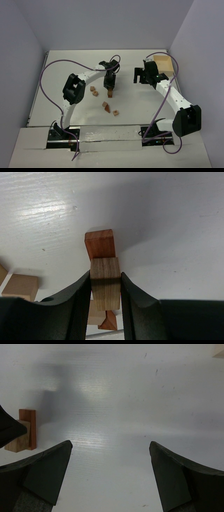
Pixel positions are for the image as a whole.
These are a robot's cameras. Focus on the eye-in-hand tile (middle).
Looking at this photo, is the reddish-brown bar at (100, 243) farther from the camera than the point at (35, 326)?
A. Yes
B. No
A
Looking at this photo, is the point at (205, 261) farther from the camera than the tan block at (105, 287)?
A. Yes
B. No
A
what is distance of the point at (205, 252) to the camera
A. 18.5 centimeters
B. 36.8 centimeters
A
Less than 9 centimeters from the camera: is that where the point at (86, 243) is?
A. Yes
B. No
B
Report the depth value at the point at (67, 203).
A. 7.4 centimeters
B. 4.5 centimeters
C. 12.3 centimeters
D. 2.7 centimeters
C
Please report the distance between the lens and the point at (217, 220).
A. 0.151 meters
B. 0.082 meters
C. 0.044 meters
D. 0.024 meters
A
